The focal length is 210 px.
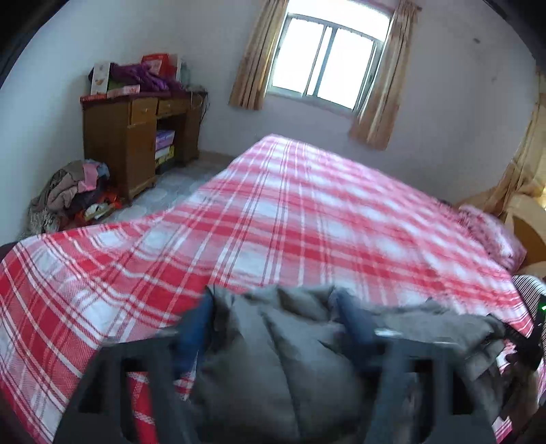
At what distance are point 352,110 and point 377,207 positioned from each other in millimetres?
1575

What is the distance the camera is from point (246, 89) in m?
1.614

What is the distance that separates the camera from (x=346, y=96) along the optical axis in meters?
1.689

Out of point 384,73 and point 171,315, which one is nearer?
point 171,315

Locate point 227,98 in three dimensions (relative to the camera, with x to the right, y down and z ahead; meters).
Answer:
(-0.482, -1.382, 1.749)

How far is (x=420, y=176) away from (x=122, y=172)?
2770mm

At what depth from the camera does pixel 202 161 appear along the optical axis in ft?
6.803

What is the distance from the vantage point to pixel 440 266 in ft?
1.641

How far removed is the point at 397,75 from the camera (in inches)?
51.28

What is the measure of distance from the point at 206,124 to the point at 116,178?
116.7 centimetres

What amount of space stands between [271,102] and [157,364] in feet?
7.105

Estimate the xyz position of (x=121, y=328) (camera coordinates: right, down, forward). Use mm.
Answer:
(-182, 109, 183)

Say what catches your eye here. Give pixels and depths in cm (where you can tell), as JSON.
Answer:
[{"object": "window", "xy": [324, 57]}, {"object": "wooden desk", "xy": [136, 143], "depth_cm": 107.7}, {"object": "grey padded jacket", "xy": [273, 368]}]

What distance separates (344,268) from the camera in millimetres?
386

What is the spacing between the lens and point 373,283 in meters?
0.374

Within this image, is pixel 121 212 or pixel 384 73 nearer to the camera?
pixel 121 212

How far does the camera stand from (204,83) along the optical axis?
1.654 metres

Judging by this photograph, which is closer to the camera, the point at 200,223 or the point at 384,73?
the point at 200,223
